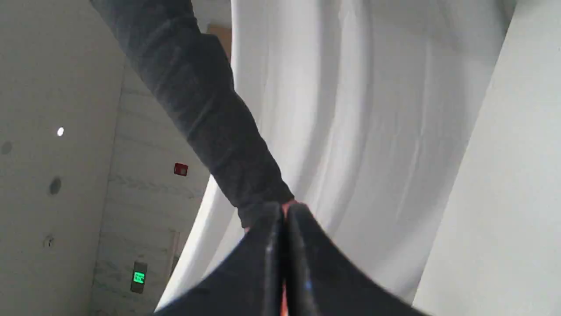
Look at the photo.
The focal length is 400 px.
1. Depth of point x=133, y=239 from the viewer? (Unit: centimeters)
357.6
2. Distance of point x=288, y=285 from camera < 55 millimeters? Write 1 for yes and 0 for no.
0
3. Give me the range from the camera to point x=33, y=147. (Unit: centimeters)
247.5
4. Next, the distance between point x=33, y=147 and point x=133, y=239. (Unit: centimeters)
140.6
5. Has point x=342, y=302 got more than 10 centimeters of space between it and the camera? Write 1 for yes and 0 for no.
0
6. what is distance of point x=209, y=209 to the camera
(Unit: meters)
1.070
